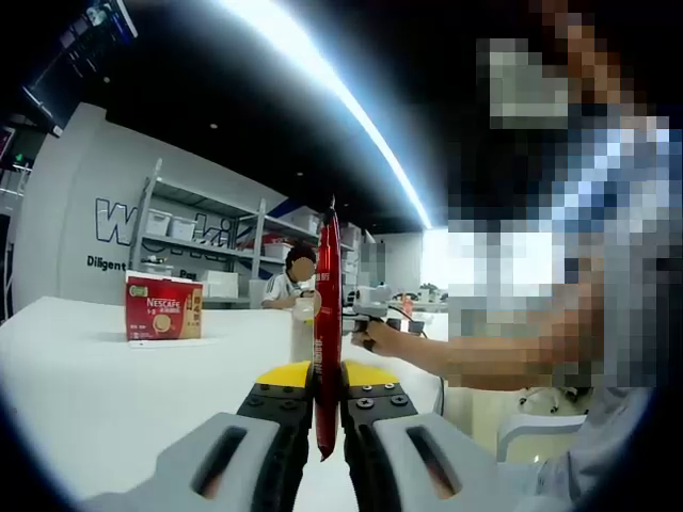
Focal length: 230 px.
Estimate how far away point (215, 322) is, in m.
0.851
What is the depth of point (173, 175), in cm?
220.0
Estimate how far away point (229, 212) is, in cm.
274.7
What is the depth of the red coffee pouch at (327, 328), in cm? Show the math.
Actual size ≈ 1.3 cm
Endpoints: (314, 328), (342, 328)
Size in pixels = 342 − 314 = 28 px
Distance from the camera = focal length × actual size / size in pixels = 230 × 1.3 / 28 = 10.7 cm
